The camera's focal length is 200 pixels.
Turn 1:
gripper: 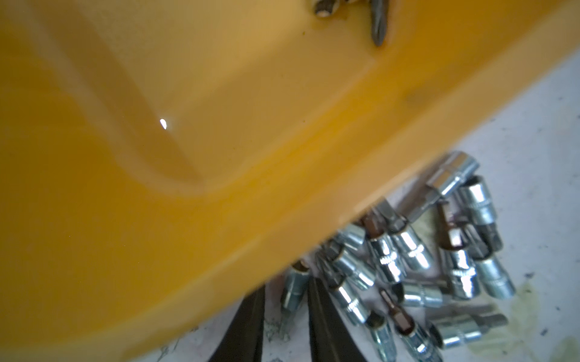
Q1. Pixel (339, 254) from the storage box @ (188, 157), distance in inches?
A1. Close to 3.0 in.

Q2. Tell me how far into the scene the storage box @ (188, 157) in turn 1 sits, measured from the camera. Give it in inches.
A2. Around 3.5 in.

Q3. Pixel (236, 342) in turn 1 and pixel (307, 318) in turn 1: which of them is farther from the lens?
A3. Pixel (307, 318) in turn 1 is farther.

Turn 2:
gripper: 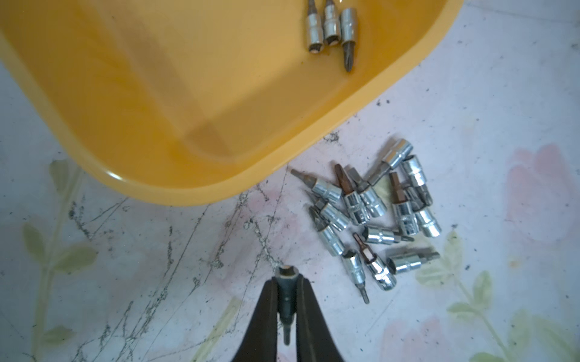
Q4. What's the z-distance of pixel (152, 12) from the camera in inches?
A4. I'd say 5.1 in.

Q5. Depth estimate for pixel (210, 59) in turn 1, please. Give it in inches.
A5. Pixel (210, 59) in turn 1 sits about 3.4 in away.

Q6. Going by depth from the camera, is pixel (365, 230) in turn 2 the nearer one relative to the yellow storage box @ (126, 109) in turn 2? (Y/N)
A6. N.

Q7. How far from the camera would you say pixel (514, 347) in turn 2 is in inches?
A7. Looks like 5.6 in.

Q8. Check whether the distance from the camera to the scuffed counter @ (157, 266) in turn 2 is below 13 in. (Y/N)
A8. Y.

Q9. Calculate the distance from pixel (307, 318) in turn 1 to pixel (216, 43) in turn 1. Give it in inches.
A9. Estimated: 4.9 in.

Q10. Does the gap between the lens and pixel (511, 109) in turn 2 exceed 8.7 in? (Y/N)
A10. N.

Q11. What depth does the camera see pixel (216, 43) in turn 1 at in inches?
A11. Approximately 3.3 in.

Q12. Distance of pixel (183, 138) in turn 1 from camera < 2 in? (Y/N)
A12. N.

